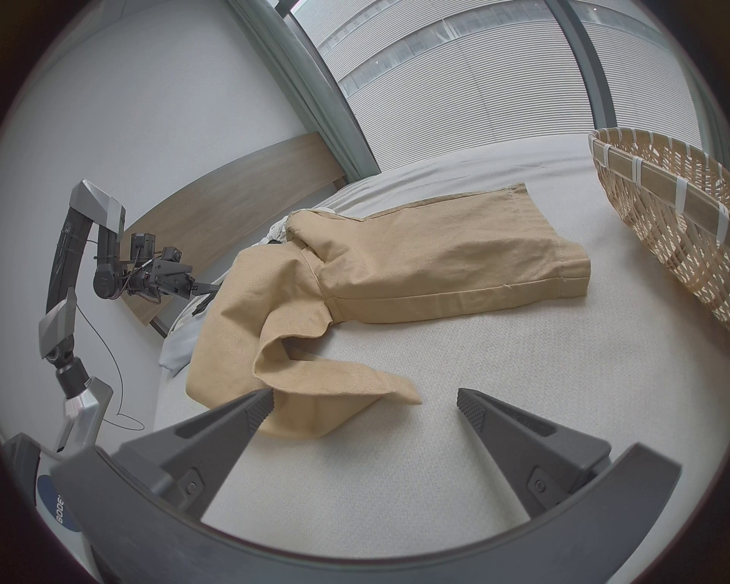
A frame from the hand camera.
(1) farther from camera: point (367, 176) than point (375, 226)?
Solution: Yep.
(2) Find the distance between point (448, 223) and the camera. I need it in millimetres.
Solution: 224mm.
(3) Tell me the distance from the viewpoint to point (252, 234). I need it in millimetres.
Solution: 920mm.
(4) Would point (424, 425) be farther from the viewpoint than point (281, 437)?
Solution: Nope.
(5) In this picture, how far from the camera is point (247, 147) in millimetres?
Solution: 888mm.
